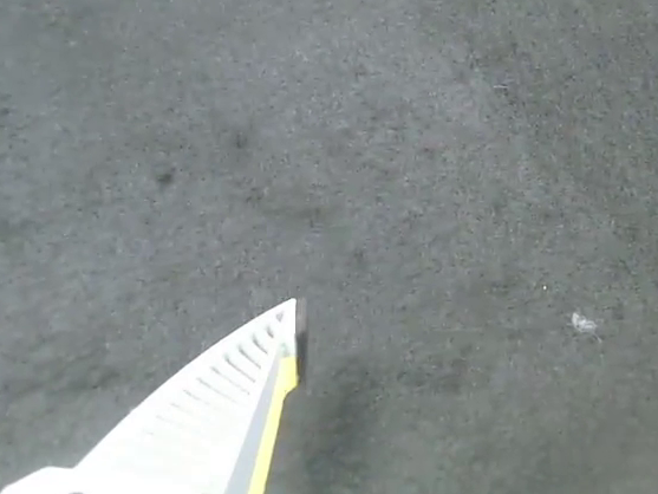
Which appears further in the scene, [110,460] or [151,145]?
[151,145]

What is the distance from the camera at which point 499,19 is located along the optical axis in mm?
216

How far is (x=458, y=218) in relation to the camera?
0.182 metres

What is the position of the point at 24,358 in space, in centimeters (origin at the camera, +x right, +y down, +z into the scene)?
(-8.2, 3.0, 14.6)

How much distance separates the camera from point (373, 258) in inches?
6.78

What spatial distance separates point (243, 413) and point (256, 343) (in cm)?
2.1

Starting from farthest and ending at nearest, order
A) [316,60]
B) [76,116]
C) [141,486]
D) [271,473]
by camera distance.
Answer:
[316,60], [76,116], [271,473], [141,486]

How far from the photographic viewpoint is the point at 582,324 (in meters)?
0.177

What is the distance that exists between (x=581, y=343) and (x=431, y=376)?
5.2cm

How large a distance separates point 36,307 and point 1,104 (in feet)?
0.222

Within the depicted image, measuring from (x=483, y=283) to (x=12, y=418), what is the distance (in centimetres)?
14.1

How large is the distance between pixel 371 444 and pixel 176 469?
0.266 ft

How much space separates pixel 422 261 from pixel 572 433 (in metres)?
0.068

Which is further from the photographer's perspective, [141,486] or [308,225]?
[308,225]

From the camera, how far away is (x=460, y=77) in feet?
0.666

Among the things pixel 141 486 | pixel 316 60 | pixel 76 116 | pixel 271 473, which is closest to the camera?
pixel 141 486

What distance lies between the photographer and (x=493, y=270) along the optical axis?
17.8 centimetres

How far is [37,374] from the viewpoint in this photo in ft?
0.476

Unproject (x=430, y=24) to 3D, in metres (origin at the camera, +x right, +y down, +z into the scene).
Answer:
(0.040, -0.088, 0.210)

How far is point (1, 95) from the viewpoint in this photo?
17.0 cm

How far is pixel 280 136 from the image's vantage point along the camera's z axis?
182mm

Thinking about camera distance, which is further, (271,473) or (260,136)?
(260,136)

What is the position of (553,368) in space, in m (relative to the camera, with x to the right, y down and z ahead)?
(0.070, 0.038, 0.170)
